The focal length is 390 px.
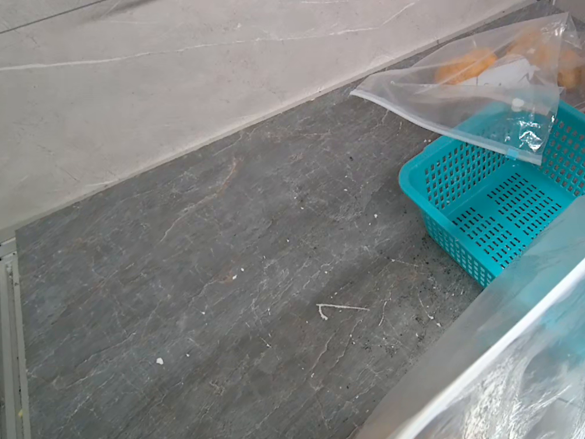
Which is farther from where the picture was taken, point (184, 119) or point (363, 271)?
point (184, 119)

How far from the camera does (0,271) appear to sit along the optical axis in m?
0.688

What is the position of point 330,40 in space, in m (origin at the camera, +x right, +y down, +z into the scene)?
(0.078, -0.302, 0.740)

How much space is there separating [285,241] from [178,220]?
175mm

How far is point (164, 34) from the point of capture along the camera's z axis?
650mm

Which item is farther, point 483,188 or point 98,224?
point 98,224

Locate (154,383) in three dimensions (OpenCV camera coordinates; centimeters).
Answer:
(-15.9, 18.6, 50.3)

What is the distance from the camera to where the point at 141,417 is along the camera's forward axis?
0.482 meters

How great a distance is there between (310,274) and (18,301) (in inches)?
16.00

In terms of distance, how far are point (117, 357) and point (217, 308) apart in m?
0.129

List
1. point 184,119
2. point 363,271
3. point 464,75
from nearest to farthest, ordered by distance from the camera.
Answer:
point 363,271, point 464,75, point 184,119

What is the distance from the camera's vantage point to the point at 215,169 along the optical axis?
2.298ft

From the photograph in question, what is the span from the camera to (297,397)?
0.446 m

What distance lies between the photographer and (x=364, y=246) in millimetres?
543

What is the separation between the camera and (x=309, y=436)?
41.8 cm

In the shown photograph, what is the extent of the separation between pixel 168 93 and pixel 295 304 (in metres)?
0.393

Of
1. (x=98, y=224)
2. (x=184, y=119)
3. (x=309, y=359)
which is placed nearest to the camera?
(x=309, y=359)

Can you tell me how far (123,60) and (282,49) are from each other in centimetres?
24.1

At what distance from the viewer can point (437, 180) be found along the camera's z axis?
0.498m

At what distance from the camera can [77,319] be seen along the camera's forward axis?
58.6 centimetres

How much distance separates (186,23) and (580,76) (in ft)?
2.012

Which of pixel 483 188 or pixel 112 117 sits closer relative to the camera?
pixel 483 188

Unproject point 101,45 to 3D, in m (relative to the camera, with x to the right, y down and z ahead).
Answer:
(-0.250, -0.221, 0.633)
